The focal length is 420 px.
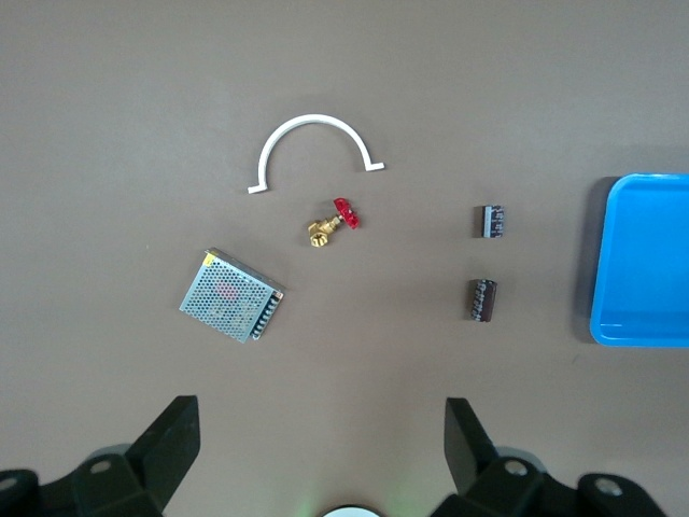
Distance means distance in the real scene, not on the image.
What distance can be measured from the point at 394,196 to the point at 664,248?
17.08 inches

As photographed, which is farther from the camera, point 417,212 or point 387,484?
point 387,484

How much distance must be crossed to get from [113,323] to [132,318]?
0.033m

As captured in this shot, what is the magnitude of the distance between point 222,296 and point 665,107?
713 millimetres

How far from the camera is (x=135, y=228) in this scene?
2.073 ft

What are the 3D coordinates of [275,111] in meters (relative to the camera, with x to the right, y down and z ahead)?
(-0.105, -0.220, 0.603)

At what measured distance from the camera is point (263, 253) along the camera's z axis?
2.106ft

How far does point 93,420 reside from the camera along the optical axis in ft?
2.263

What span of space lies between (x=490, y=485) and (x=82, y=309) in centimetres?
71.7

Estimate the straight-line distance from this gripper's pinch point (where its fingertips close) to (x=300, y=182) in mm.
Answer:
497

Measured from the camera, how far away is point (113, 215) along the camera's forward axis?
0.628 meters

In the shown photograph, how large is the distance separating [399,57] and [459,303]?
1.238 ft

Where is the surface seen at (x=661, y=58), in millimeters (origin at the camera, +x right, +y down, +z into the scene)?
(452, -295, 598)

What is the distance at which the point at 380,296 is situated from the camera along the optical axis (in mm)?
658

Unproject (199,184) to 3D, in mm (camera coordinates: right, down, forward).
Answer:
(-221, -117, 621)

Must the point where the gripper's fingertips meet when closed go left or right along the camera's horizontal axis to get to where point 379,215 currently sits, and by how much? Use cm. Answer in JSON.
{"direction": "right", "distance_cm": 5.8}

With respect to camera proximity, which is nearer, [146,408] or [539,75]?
[539,75]

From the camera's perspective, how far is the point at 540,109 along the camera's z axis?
609 millimetres

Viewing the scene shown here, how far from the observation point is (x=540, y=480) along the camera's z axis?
0.330 ft

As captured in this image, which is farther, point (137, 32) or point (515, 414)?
point (515, 414)

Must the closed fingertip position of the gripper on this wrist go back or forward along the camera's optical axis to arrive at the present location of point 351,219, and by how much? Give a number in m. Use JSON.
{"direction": "forward", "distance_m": 0.425}

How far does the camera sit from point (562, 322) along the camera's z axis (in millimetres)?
671

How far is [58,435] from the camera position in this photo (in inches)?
27.32

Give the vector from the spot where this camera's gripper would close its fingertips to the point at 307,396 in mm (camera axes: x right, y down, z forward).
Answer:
(-57, 158, 524)

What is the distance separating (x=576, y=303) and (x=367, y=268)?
1.120 ft
